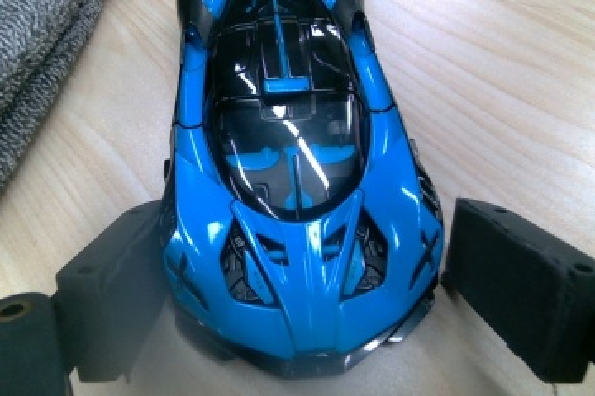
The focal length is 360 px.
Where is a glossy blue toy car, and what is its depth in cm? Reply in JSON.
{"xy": [301, 243], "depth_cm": 8.3}
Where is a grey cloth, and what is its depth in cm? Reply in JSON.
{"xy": [5, 43], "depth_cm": 12.4}
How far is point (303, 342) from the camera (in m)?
0.077
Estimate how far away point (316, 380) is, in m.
0.089
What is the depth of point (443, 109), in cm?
13.2
